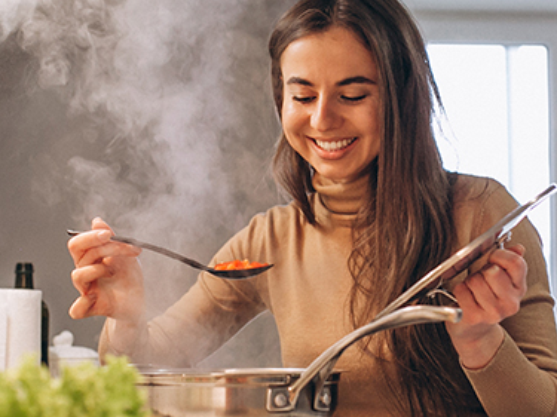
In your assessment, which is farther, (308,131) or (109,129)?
(109,129)

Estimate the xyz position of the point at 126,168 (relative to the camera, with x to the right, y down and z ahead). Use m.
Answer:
(-0.38, -0.10, 2.09)

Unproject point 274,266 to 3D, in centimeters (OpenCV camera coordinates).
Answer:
(-1, 12, 169)

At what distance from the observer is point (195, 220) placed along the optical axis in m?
2.12

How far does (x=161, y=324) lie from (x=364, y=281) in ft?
1.46

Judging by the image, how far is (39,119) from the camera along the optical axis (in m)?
2.07

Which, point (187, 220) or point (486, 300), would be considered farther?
point (187, 220)

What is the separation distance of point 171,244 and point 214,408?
1.19m

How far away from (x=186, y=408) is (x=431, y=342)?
59cm

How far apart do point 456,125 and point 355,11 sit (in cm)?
221

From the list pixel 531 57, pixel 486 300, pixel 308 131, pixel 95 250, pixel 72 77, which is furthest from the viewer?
pixel 531 57

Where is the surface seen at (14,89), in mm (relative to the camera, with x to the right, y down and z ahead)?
(-664, -299, 2057)

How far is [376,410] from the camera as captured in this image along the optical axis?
1.44m

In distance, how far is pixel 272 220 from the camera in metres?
1.84

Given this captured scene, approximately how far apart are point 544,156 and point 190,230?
6.68 ft

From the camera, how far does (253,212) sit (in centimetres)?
214

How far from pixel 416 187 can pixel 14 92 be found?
1.07m

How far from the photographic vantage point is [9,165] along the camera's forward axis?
2082 mm

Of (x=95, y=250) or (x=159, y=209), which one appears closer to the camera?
(x=95, y=250)

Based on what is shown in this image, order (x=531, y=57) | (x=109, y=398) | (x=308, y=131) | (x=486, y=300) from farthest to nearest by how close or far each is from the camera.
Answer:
(x=531, y=57) > (x=308, y=131) > (x=486, y=300) > (x=109, y=398)

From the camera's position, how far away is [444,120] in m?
1.68

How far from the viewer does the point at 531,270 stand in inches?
57.0

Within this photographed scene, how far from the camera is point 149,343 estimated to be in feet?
5.38
